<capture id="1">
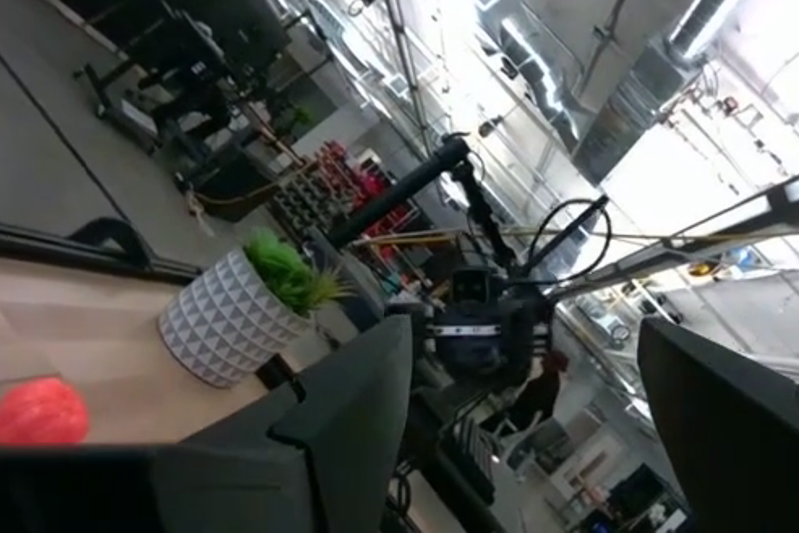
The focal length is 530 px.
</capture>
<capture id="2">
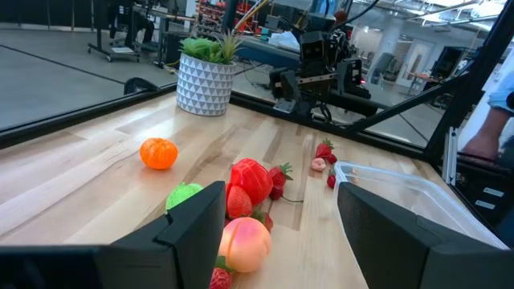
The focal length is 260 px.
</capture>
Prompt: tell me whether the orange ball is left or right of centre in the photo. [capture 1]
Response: Left.

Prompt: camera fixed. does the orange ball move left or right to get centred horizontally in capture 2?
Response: Right.

